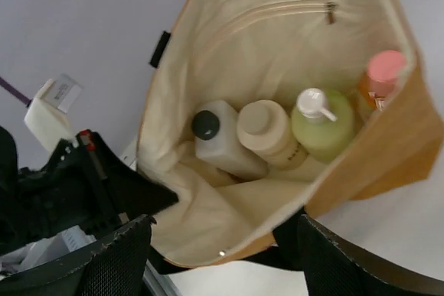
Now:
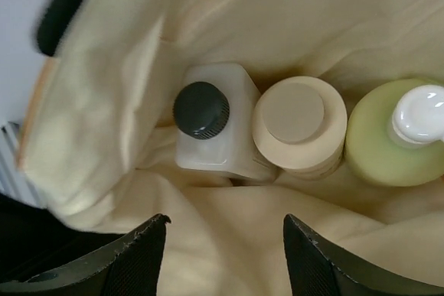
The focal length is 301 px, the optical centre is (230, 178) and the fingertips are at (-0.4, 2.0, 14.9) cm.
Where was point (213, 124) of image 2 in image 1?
[212, 129]
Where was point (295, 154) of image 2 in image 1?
[260, 140]
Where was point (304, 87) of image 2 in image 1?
[257, 104]
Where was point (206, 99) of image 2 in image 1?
[206, 117]
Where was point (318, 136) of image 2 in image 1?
[270, 127]
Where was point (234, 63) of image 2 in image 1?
[220, 99]
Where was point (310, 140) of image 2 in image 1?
[266, 130]
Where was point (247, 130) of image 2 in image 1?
[234, 135]
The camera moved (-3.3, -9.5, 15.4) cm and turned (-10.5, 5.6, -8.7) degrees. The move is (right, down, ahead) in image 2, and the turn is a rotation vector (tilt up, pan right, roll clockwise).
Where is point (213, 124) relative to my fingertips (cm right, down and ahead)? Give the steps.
In image 1: (212, 129)
Lens distortion: small
With the camera's turn undone = (212, 129) rotated by (10.5, -5.6, 8.7) degrees = (193, 65)
Shift in y = 65 - 124 = -59 px
Pixels from centre = 65 - 178 = -113 px
Depth = (focal length × move down - pixels from centre × move ahead) / shift = (301 × (-9.5) - (-113) × 15.4) / (-59) = (-2859.5 - (-1740.2)) / (-59) = -1119.3 / (-59) = 19.0 cm
Right of the camera = (x - centre x) × depth / focal length = (213 - 230) × 19.0 / 301 = -1.1 cm
Down from the camera = (y - centre y) × depth / focal length = (124 - 178) × 19.0 / 301 = -3.4 cm
From the fingertips = (right, down, depth) - fingertips = (-1.1, -3.4, 19.0) - (-0.4, 2.0, 14.9) = (-0.7, -5.4, 4.1) cm
Between the fingers? no
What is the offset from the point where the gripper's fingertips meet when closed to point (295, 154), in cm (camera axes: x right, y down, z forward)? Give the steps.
In image 1: (260, 140)
Lens distortion: small
With the camera's turn undone = (260, 140) rotated by (10.5, -5.6, 8.7) degrees = (241, 86)
Shift in y = 86 - 154 = -68 px
Pixels from centre = 86 - 178 = -92 px
Depth = (focal length × move down - pixels from centre × move ahead) / shift = (301 × (-9.5) - (-92) × 15.4) / (-68) = (-2859.5 - (-1416.8)) / (-68) = -1442.7 / (-68) = 21.2 cm
Right of the camera = (x - centre x) × depth / focal length = (295 - 230) × 21.2 / 301 = 4.6 cm
Down from the camera = (y - centre y) × depth / focal length = (154 - 178) × 21.2 / 301 = -1.7 cm
From the fingertips = (right, down, depth) - fingertips = (4.6, -1.7, 21.2) - (-0.4, 2.0, 14.9) = (5.0, -3.7, 6.3) cm
Between the fingers? no
